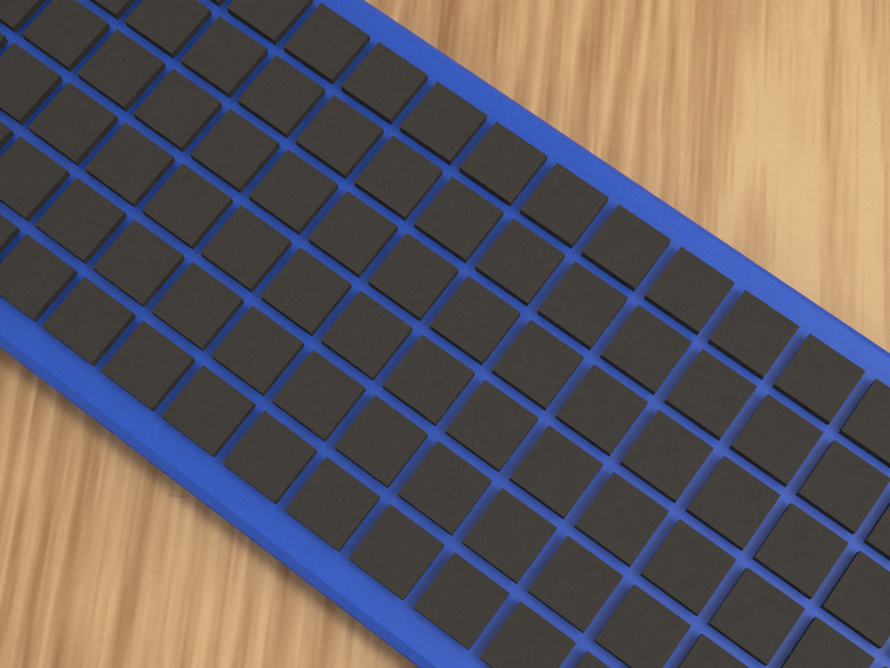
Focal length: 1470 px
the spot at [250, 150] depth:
0.37 meters
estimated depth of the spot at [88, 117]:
0.38 meters
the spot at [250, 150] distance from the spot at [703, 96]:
0.12 meters
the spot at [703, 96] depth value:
0.40 meters
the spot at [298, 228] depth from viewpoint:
0.37 meters
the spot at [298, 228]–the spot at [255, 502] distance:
0.07 meters
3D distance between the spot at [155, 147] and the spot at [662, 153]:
0.13 meters
